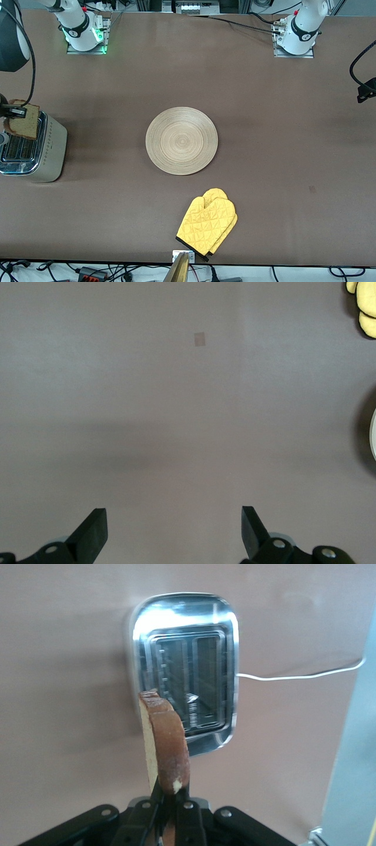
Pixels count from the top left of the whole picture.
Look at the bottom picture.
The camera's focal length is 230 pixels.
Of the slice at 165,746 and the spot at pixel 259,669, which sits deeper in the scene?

The spot at pixel 259,669.

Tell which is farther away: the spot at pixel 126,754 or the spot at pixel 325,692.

The spot at pixel 325,692.

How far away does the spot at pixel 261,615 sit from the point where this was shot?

0.537 m.

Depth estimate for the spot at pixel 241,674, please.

0.571 m.

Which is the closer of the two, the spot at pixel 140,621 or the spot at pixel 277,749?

The spot at pixel 140,621.

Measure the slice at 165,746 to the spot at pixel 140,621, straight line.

0.209 m.

